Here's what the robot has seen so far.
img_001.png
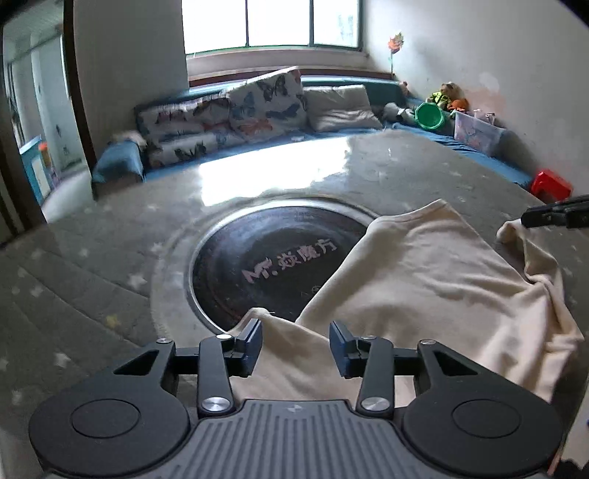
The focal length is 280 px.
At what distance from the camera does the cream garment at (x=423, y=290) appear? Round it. 0.3 metres
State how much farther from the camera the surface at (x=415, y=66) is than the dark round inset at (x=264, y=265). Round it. 1.7 metres
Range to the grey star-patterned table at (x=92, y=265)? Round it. 0.3 metres
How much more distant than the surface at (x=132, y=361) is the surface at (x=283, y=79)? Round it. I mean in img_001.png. 1.5 metres
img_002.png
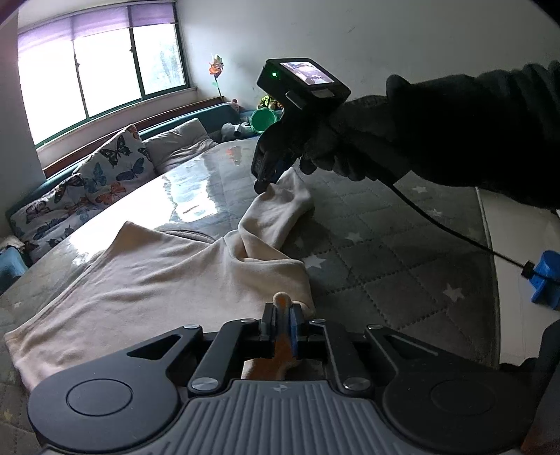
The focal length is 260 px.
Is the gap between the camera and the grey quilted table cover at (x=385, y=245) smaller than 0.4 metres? yes
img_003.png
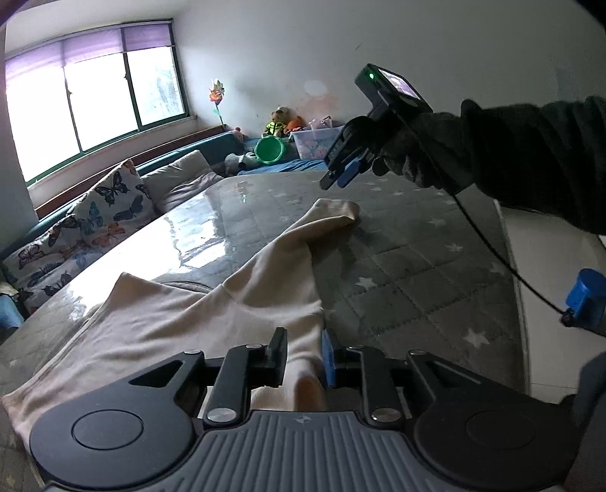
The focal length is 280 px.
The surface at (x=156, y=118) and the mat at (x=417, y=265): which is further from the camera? the surface at (x=156, y=118)
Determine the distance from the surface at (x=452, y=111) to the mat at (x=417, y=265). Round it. 2.0 metres
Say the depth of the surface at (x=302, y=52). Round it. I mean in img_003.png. 1.9 metres
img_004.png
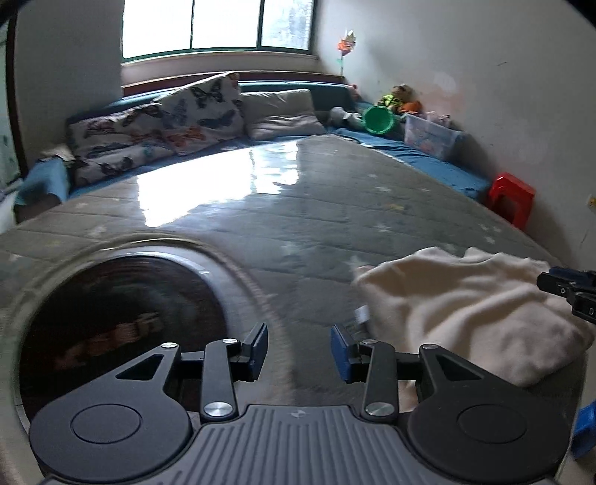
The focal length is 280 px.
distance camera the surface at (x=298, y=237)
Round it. 0.3 metres
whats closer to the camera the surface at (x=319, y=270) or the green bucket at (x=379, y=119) the surface at (x=319, y=270)
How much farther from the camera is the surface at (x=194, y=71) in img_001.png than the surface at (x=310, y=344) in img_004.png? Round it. 1.7 metres
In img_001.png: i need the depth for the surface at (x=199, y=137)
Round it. 1.5 metres
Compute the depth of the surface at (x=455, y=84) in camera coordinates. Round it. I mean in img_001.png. 1.8 metres
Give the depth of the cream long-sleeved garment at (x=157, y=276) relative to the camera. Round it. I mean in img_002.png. 0.3 metres
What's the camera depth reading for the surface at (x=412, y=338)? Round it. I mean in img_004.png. 0.2 metres
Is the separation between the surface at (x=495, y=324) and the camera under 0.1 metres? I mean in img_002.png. no
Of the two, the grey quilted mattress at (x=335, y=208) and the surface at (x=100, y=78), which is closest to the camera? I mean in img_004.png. the grey quilted mattress at (x=335, y=208)
